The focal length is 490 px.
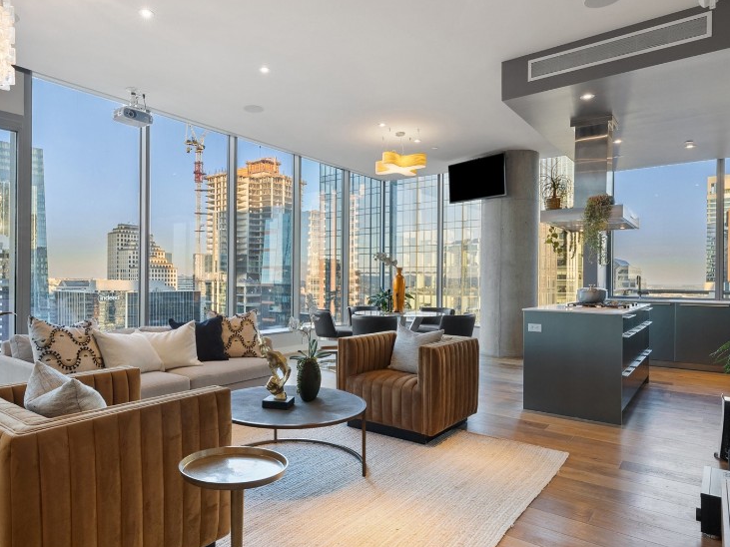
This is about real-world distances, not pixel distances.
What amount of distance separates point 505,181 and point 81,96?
567 cm

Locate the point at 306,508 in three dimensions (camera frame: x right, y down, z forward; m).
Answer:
(-0.31, 1.19, 2.41)

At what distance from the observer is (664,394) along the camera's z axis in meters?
5.27

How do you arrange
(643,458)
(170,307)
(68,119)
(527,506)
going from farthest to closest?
(170,307), (68,119), (643,458), (527,506)

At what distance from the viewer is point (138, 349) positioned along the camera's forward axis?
11.9 feet

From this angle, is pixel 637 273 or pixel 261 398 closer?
pixel 261 398

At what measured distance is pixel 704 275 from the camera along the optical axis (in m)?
7.36

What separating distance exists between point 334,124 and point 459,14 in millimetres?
2614

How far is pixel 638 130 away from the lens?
5.72 meters

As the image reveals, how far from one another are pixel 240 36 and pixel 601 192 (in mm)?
3828

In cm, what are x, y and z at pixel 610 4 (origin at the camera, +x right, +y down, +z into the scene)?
(167, -186, 362)

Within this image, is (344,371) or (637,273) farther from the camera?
(637,273)

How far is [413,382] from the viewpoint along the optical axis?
3435 millimetres

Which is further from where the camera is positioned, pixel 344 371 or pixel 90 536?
pixel 344 371

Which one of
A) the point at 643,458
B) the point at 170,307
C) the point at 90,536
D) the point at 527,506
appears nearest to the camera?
the point at 90,536

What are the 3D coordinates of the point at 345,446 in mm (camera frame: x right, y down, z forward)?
(-152, 1187, 3311)

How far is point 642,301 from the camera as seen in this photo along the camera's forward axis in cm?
736

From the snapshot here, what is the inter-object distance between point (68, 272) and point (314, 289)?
4017mm

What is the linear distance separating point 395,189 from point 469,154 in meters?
2.06

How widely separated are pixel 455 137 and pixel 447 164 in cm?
147

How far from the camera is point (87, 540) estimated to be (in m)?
1.47

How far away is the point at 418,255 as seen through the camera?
922 centimetres

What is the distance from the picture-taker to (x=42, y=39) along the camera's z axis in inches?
147
